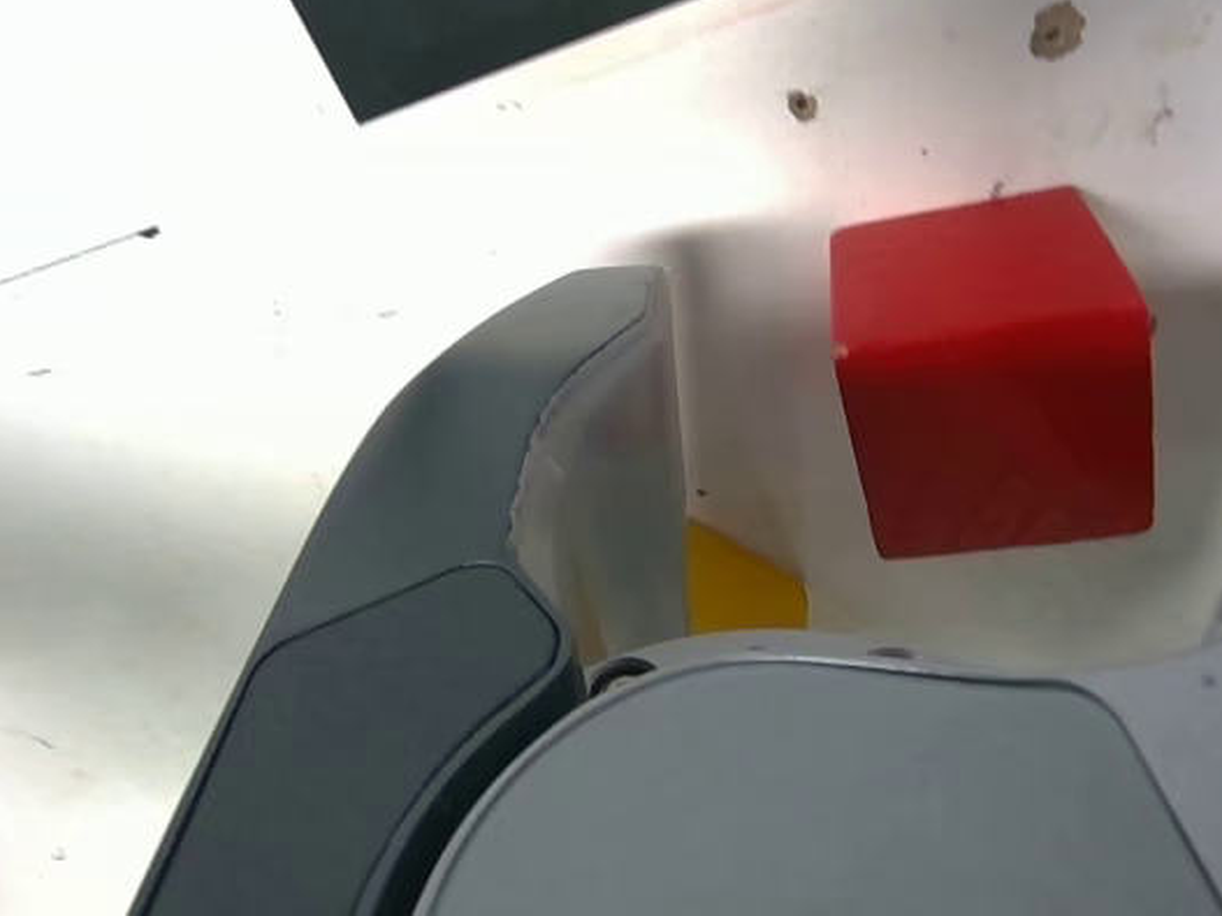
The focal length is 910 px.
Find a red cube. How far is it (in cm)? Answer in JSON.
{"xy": [991, 318], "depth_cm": 11.8}
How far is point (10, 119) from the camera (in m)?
0.166
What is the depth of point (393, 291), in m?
0.175
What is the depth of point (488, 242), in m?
0.166
